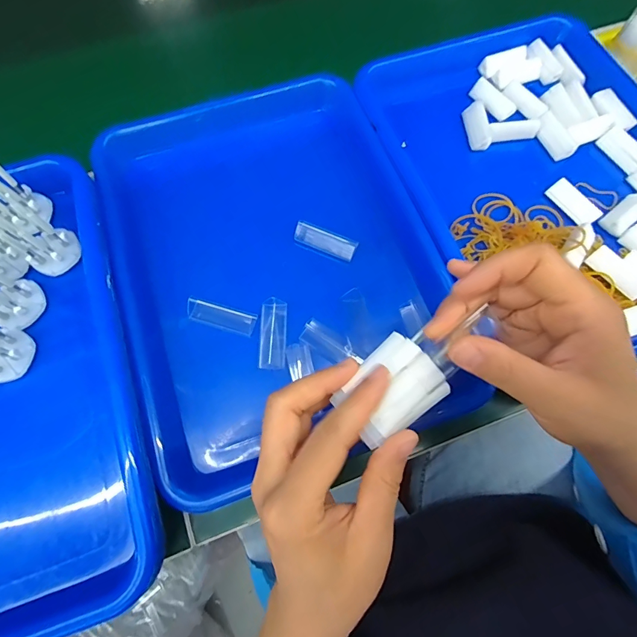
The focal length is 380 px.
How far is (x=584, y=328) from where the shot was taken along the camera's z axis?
0.598 feet

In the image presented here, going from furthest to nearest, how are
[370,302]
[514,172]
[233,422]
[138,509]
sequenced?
[514,172] > [370,302] > [233,422] > [138,509]

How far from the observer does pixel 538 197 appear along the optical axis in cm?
34.5

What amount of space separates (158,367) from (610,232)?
0.388 metres

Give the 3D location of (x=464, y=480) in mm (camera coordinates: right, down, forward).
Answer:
(163, 181, 438)

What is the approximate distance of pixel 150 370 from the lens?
27.5cm

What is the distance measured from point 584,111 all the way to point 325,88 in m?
0.244

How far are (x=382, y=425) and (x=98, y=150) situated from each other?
0.327 m

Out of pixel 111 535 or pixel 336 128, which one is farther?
pixel 336 128

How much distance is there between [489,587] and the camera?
273mm

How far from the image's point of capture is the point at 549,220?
1.106 feet

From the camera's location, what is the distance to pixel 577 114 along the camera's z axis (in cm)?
36.3

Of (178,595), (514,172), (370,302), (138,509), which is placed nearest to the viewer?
(138,509)

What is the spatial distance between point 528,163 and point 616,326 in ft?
0.813

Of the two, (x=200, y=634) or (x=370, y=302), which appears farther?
(x=200, y=634)

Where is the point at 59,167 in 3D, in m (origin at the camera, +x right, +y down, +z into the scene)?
(-0.212, -0.124, 0.297)

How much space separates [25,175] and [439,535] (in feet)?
1.523

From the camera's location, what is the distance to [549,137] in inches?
14.03

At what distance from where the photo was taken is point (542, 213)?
1.116 feet

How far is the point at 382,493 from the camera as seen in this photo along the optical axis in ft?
0.626

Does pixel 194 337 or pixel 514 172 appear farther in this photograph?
pixel 514 172

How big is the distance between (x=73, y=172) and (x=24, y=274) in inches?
3.60

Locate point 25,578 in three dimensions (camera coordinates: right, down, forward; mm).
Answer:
(-181, 159, 229)
